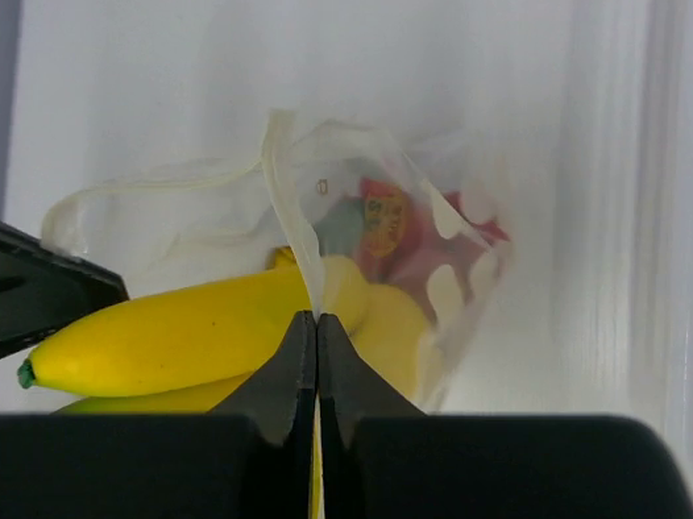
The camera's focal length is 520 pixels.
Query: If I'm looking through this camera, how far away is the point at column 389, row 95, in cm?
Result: Approximately 42.1 centimetres
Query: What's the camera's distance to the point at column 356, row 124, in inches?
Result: Approximately 17.0 inches
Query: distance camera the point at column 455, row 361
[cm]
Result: Approximately 38.9 centimetres
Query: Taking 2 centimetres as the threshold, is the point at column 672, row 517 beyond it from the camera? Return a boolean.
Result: True
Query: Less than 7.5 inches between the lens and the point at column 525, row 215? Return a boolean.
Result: False
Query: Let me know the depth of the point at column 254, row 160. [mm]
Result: Approximately 470 millimetres
